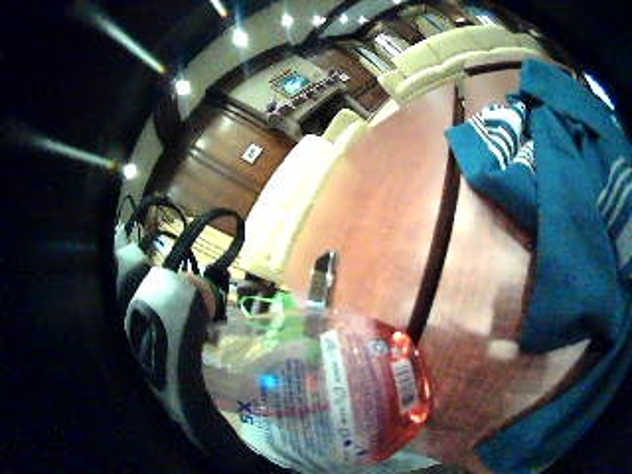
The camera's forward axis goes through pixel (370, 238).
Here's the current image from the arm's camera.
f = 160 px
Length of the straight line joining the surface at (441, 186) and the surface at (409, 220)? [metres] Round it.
0.05m
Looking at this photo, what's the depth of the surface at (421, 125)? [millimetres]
237mm
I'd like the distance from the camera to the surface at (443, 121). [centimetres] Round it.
19cm
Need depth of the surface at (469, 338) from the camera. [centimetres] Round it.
8cm
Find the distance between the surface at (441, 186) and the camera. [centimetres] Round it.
14cm
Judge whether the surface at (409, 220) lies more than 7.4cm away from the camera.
Yes
